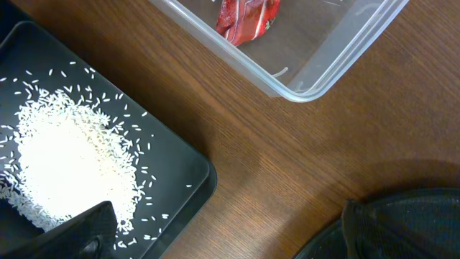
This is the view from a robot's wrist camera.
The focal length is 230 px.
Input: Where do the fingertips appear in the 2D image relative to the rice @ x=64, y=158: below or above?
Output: below
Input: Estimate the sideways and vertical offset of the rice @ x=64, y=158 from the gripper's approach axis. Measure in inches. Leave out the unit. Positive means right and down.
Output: -6.9, 2.4
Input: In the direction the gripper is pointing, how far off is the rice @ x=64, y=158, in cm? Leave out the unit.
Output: 13.4
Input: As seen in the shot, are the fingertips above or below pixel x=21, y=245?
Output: above
